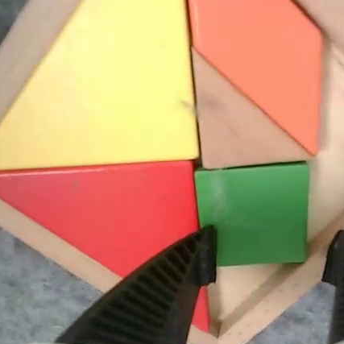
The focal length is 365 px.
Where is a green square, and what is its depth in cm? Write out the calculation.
Position in the image: (254, 208)
Edges: (199, 217), (307, 212)
Size in the image = √((307 - 199)² + (217 - 212)²) = 108 px
True size ≈ 3.7 cm
Distance from the camera = focal length · true size / size in the image = 365 · 3.7 / 108 = 12.5 cm
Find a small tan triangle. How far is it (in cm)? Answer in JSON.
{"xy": [230, 128], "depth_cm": 11.4}
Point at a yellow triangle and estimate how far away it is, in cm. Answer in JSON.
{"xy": [110, 92], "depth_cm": 10.9}
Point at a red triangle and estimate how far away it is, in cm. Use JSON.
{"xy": [93, 208], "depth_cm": 12.4}
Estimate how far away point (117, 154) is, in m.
0.116
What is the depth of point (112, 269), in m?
0.133
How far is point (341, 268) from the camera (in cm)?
10.7
